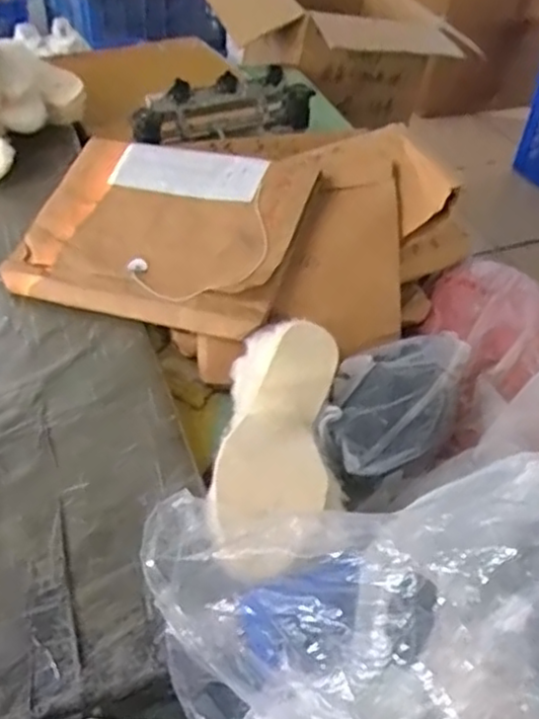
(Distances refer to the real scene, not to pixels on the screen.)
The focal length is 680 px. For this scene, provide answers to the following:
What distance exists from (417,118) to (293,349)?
7.331ft

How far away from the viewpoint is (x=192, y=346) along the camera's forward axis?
0.802 metres

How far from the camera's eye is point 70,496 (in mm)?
646

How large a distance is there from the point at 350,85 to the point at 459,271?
2.652ft

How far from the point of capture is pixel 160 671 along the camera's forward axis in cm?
53.4

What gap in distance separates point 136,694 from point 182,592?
3.33 inches

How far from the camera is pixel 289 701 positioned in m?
0.462

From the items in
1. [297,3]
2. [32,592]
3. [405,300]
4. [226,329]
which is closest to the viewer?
[32,592]

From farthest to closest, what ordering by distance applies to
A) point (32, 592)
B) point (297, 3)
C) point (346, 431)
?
point (297, 3) > point (346, 431) > point (32, 592)

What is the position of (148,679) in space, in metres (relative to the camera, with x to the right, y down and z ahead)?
(-0.097, 0.255, 0.530)

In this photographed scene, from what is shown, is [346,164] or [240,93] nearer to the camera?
[346,164]

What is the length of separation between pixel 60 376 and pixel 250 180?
1.183ft

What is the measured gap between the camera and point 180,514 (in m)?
0.542

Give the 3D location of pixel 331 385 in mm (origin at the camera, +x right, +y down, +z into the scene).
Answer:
(64, 28, 718)

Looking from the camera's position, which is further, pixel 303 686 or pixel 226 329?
pixel 226 329

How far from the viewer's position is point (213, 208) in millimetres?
868

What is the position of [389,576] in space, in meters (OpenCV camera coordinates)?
(0.072, 0.130, 0.406)

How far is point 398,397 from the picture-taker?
71.7 cm

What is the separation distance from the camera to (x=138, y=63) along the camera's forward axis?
50.15 inches

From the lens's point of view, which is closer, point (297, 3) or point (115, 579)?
point (115, 579)

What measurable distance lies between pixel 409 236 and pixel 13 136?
24.29 inches

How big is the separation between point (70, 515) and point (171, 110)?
642 millimetres

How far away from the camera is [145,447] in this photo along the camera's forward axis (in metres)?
0.685
